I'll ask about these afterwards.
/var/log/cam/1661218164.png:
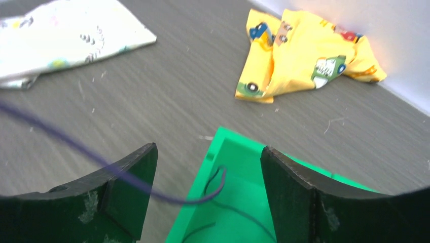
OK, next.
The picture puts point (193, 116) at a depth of thirty-two centimetres.
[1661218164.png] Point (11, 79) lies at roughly twenty-nine centimetres from the camera.
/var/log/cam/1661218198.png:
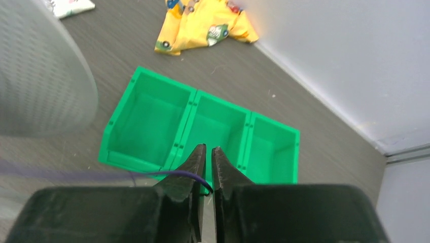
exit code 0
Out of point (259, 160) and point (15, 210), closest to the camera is point (15, 210).
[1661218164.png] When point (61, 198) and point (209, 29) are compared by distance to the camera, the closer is point (61, 198).
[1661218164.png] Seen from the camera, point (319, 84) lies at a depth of thirty-seven centimetres.
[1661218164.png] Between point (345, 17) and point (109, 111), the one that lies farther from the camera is point (345, 17).
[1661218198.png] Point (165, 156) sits forty-four centimetres from the camera.
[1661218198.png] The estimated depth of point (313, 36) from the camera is fifty-seven centimetres.
